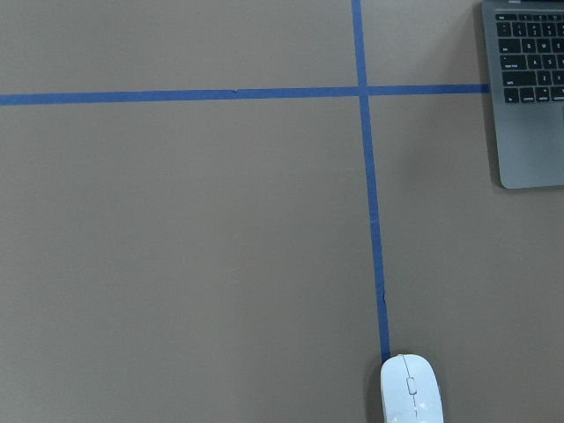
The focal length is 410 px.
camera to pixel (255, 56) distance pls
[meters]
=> Close to 0.414 m.
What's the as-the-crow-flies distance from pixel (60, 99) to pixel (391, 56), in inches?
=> That's roughly 13.2 in.
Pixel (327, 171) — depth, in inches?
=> The depth is 16.5 in.
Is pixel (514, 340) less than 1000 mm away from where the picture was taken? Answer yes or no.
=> yes
